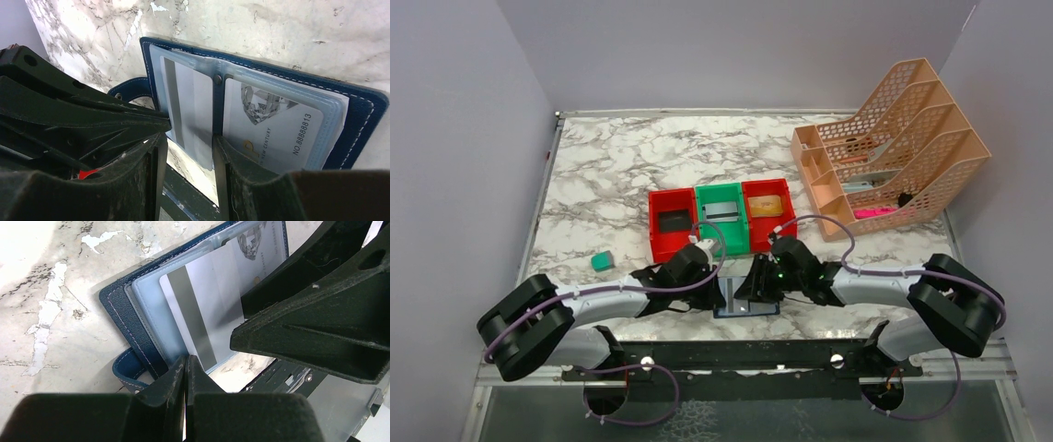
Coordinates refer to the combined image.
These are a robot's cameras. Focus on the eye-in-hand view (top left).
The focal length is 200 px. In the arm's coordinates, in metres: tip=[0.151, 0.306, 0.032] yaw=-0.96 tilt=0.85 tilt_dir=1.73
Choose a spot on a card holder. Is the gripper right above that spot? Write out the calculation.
Card holder: pixel (358, 120)
Going straight down, the gripper lands at: (198, 131)
Gap right in the image ~ 0.087 m
Gap up in the image ~ 0.048 m
Image right, in the arm's axes = (cos(yaw), sin(yaw)) = (cos(-0.96), sin(-0.96)) = (0.574, -0.819)
Image up, in the arm's axes = (-sin(yaw), cos(yaw)) = (0.819, 0.574)
Move = gap right * image right + gap up * image up = 0.087 * (0.574, -0.819) + 0.048 * (0.819, 0.574) = (0.089, -0.044) m
New position = tip + move = (0.151, 0.306) + (0.089, -0.044) = (0.240, 0.262) m
Length of the move = sqrt(0.089**2 + (-0.044)**2) = 0.099 m
Lined up (within 0.02 m)? 0.099 >= 0.02, so no
